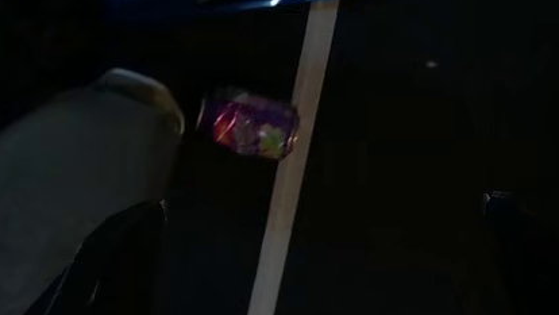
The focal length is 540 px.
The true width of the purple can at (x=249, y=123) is 6.4 cm.
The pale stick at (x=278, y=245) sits 63.9 cm from the camera.
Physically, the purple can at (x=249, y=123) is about 10.4 cm in length.
